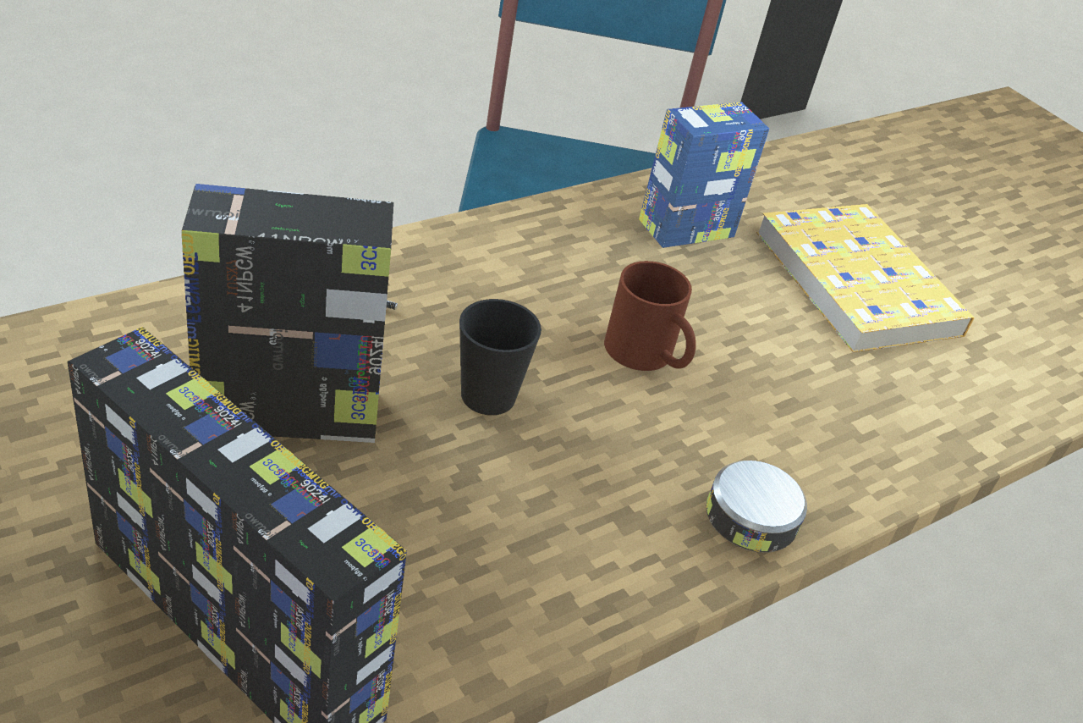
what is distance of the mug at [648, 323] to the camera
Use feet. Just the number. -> 3.7
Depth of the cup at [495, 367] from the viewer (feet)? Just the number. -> 3.4
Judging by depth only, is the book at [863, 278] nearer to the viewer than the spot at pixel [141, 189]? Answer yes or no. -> yes
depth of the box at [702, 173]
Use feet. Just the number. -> 4.2
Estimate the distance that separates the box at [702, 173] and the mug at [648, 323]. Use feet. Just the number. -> 0.8
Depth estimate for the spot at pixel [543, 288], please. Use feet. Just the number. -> 4.1
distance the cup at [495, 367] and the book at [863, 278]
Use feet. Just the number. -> 1.6
